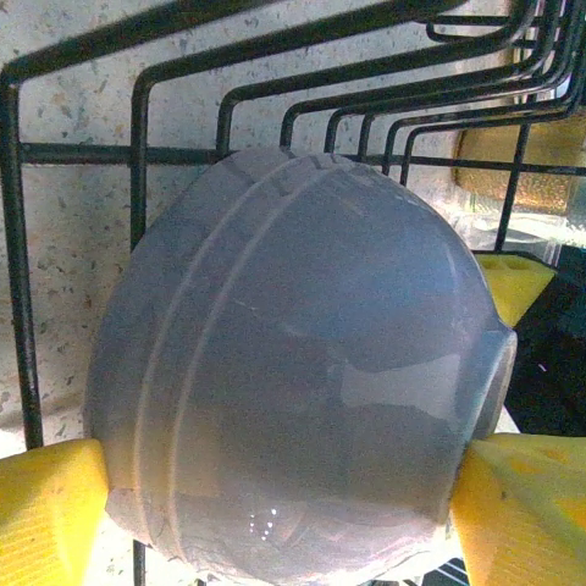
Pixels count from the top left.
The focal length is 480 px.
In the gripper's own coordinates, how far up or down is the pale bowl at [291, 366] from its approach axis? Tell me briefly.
Roughly 2.6 cm up.
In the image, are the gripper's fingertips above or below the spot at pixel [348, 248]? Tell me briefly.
The gripper's fingertips appear below the spot at pixel [348, 248] in the image.
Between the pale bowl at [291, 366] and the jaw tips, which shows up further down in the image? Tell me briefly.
The jaw tips are further down in the image.
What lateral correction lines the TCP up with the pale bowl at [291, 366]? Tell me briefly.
Roughly 0.3 cm to the right for the pale bowl at [291, 366].
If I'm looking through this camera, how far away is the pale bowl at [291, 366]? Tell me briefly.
Estimated at 7.9 cm.
